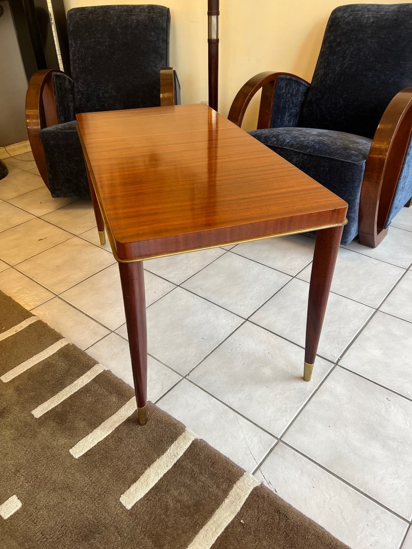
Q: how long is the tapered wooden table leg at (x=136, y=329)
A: About 0.40 meters.
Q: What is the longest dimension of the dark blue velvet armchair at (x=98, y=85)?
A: About 1.00 meters.
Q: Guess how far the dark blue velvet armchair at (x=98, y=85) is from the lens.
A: About 2.92 meters.
